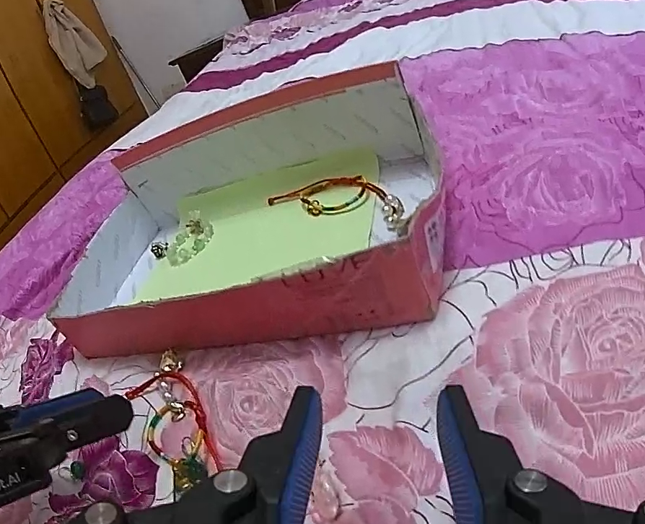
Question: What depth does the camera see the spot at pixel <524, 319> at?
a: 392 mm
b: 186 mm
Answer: b

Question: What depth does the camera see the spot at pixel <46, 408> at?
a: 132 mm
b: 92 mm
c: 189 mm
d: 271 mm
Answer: c

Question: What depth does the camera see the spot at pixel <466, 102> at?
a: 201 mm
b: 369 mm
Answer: b

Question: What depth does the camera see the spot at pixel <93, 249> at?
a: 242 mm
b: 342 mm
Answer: b

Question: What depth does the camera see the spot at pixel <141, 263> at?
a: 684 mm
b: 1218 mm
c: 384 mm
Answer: c

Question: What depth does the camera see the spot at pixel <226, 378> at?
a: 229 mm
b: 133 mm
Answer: a

